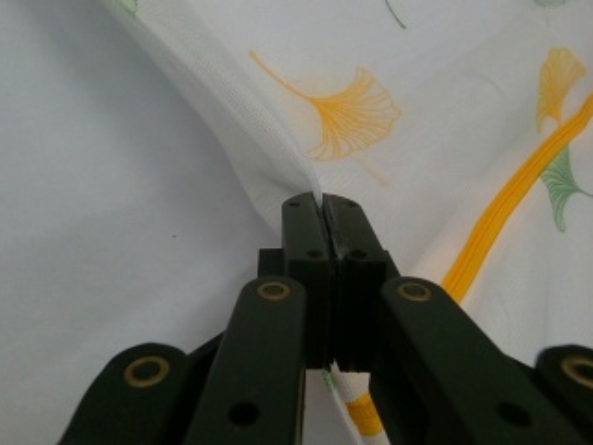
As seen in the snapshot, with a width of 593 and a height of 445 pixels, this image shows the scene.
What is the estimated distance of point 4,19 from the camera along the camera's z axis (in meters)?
0.12

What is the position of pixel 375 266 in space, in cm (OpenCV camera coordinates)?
(1.6, 0.9, 8.3)

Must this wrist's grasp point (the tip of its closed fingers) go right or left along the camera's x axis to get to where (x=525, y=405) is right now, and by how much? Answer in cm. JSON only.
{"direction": "right", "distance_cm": 2.4}

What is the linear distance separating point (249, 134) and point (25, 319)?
3.27 inches

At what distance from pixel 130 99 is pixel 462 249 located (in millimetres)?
159

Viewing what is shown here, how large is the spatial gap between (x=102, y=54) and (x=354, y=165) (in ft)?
0.35

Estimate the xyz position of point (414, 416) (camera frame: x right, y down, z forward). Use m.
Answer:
(0.019, 0.032, 0.066)

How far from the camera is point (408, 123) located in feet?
0.64

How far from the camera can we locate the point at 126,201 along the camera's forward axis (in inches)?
4.92

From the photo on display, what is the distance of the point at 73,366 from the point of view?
10.9 centimetres

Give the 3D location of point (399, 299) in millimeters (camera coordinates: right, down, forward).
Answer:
(18, 14, 73)

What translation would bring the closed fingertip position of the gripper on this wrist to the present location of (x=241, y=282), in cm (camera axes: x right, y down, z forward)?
(-2.3, 1.3, 2.0)

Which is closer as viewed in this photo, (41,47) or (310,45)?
(41,47)

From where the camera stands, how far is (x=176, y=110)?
0.14 m

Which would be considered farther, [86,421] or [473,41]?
[473,41]

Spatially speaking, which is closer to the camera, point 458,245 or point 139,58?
point 139,58

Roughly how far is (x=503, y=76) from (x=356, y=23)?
0.319 ft

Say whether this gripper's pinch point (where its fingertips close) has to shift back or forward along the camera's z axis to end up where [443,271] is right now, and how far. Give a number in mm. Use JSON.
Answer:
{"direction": "forward", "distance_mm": 75}

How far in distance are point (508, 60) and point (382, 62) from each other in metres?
0.09

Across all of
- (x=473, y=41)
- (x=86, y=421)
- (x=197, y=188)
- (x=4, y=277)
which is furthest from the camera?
(x=473, y=41)

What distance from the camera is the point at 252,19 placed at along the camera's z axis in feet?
0.53

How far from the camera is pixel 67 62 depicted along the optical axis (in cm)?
12.7

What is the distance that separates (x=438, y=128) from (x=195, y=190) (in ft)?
0.42

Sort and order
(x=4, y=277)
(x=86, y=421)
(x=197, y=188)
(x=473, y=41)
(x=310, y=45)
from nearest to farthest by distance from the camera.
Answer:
(x=86, y=421)
(x=4, y=277)
(x=197, y=188)
(x=310, y=45)
(x=473, y=41)

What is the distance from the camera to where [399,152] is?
18.9cm

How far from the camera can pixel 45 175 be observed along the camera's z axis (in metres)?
0.12

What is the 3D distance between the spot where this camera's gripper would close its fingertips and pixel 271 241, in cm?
2.2
